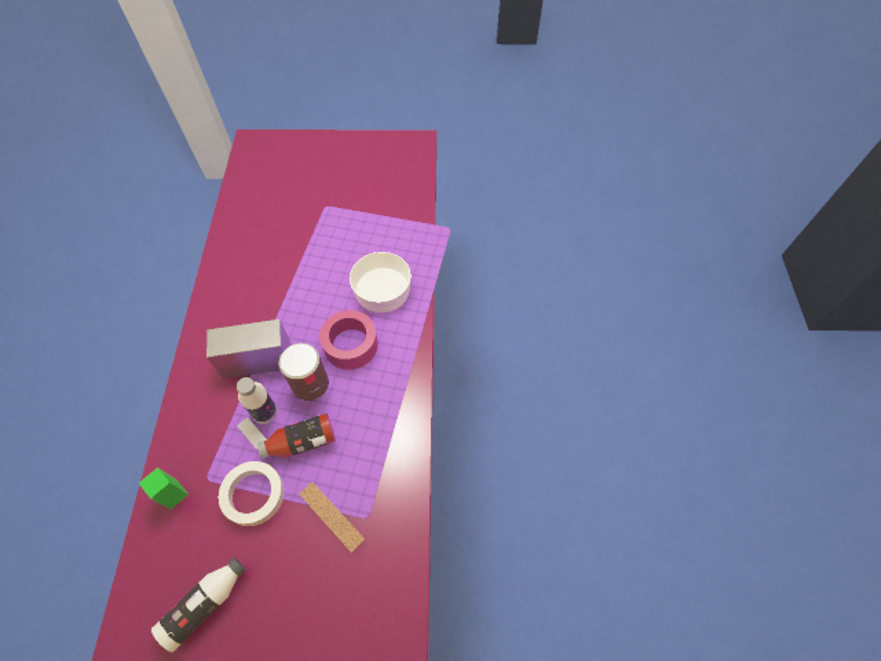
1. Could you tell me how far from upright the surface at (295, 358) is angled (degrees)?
about 90 degrees
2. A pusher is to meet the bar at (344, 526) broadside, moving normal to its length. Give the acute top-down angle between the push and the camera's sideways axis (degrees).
about 46 degrees
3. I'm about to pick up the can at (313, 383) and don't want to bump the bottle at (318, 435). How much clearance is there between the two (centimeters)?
about 4.8 cm
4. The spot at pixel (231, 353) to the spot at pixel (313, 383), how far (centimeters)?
about 16.2 cm
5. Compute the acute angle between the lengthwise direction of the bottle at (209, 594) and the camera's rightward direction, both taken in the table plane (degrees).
about 48 degrees
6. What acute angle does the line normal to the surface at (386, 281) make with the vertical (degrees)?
about 0 degrees
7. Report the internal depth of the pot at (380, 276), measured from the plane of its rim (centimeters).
about 5.0 cm
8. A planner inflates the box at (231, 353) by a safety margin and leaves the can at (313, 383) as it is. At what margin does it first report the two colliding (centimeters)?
about 1.7 cm
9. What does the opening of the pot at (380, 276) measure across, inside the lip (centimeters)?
about 12.7 cm
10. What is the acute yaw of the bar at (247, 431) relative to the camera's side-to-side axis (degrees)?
about 45 degrees
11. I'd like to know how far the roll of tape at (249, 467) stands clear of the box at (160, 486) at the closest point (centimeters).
about 6.4 cm
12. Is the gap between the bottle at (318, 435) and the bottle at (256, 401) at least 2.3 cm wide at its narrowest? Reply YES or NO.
YES
